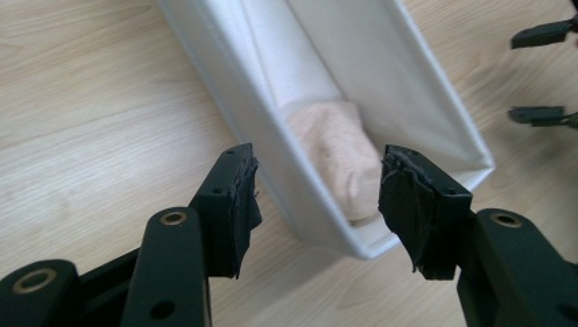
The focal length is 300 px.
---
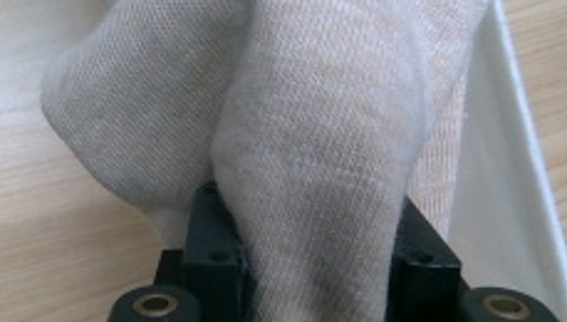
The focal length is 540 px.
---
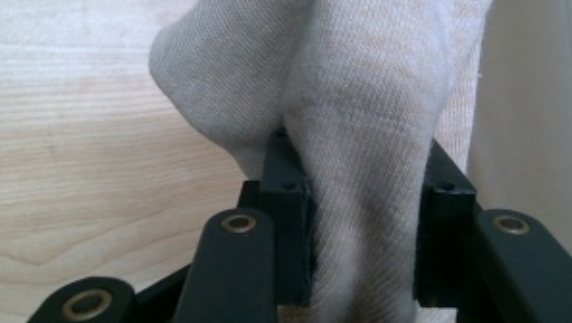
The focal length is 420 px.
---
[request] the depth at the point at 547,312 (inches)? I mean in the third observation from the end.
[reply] 1.9 inches.
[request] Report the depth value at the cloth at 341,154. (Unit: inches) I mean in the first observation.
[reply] 8.1 inches.
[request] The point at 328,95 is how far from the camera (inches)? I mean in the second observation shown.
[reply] 3.2 inches.
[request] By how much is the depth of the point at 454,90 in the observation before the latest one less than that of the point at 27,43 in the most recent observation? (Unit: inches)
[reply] 3.0 inches.
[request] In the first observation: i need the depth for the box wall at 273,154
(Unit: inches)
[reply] 6.9 inches.
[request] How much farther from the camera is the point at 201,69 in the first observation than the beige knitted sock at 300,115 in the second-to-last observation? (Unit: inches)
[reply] 5.8 inches.
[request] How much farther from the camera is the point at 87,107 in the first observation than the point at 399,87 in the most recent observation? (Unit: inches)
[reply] 5.2 inches.
